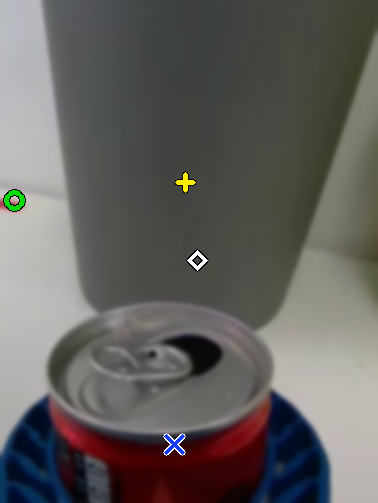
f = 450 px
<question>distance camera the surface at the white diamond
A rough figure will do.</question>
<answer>25 cm</answer>
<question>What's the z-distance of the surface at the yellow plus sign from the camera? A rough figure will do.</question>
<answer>23 cm</answer>
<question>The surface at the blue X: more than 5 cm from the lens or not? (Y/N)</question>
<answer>Y</answer>
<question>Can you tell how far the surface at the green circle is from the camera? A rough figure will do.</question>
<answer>46 cm</answer>
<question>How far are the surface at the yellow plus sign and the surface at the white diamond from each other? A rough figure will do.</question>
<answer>5 cm</answer>
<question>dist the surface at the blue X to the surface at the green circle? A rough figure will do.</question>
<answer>42 cm</answer>
